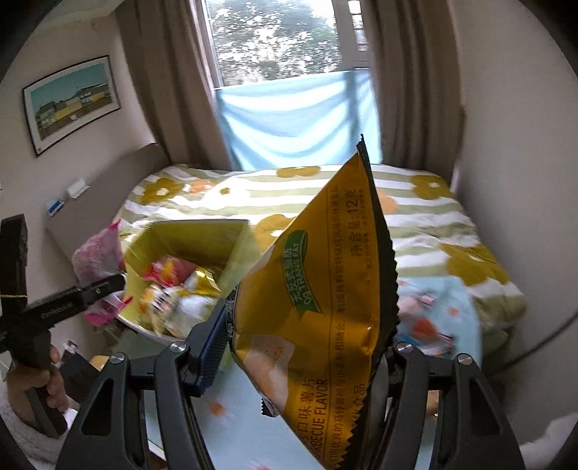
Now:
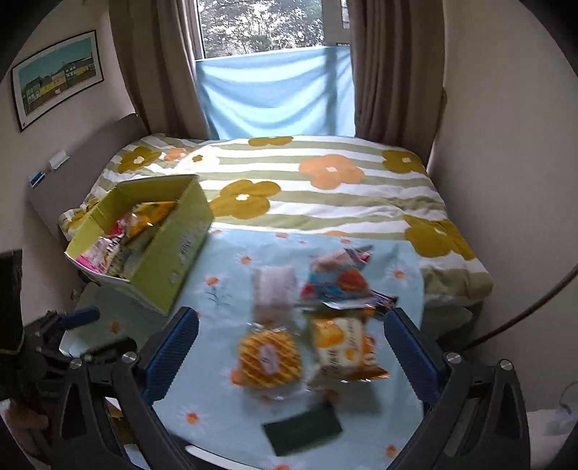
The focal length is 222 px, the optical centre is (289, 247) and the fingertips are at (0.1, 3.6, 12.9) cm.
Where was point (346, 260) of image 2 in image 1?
[417, 309]
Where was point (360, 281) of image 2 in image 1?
[429, 327]
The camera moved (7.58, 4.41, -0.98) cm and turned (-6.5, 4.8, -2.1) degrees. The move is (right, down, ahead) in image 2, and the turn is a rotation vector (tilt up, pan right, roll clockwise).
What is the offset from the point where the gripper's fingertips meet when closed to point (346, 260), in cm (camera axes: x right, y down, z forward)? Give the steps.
Match in image 1: (417, 309)
Lens distortion: too large to triangulate
Estimated depth ≈ 30.2 cm
Right of the camera ≈ 7.9 cm
Down from the camera ≈ 1.9 cm
From the fingertips = (right, down, depth) − fingertips = (7.9, 1.9, 30.2) − (0.1, 3.6, 12.9) = (7.8, -1.7, 17.3) cm
Between the fingers? no
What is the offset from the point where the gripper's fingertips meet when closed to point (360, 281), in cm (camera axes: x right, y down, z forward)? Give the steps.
Match in image 1: (429, 327)
Lens distortion: too large to triangulate
Estimated depth ≈ 28.1 cm
Right of the camera ≈ 9.4 cm
Down from the camera ≈ 4.5 cm
From the fingertips = (right, down, depth) − fingertips = (9.4, 4.5, 28.1) − (0.1, 3.6, 12.9) = (9.3, 0.9, 15.2) cm
Between the fingers? no
